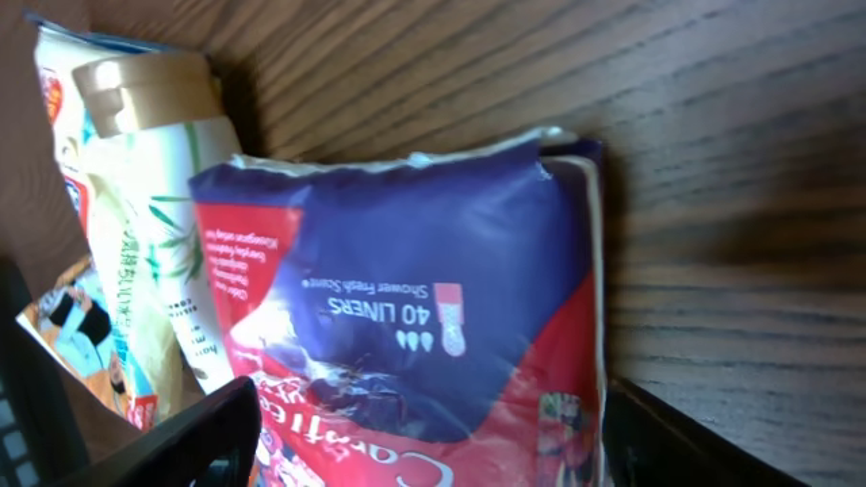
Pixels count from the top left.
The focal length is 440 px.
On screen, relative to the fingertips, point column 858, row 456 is lower.
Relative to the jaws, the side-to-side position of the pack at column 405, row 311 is 0.5cm left.
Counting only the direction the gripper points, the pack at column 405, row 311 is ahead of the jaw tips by 1.2cm.
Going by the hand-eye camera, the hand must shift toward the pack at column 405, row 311 up.
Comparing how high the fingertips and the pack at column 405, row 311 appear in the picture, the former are lower.
